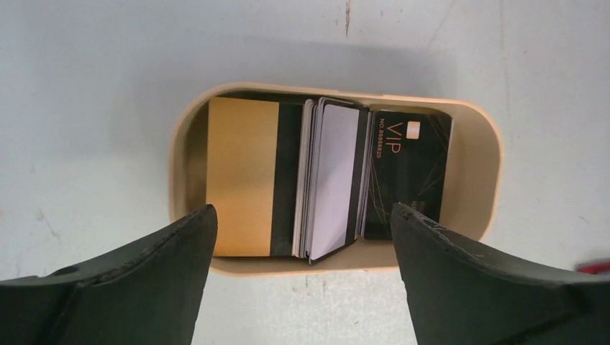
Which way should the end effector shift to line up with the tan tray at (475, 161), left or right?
right
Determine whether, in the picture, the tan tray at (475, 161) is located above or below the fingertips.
In the picture, the tan tray at (475, 161) is above the fingertips.
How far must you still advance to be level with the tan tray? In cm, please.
The tan tray: 5 cm.
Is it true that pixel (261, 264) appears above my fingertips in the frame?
No.
